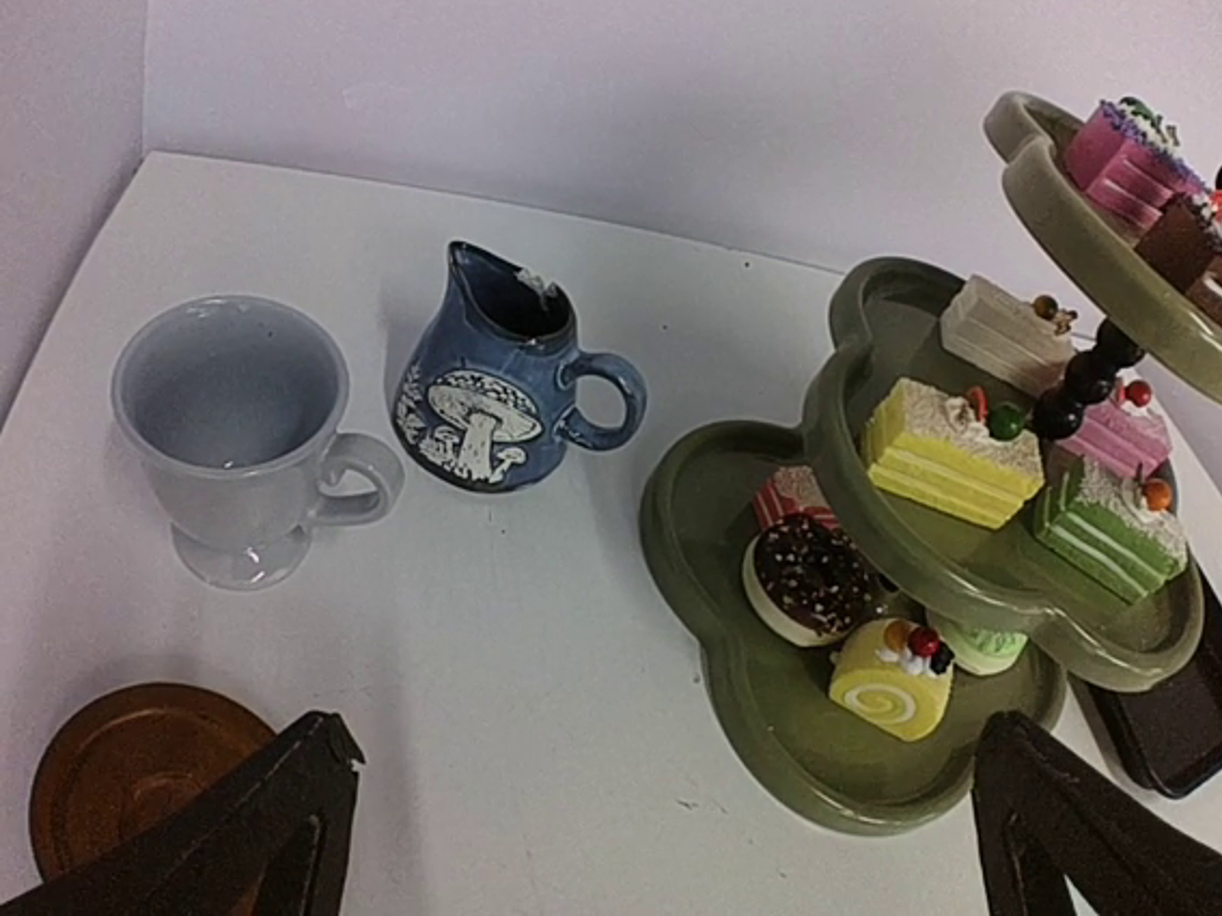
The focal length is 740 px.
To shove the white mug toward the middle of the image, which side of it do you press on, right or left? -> left
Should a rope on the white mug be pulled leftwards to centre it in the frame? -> no
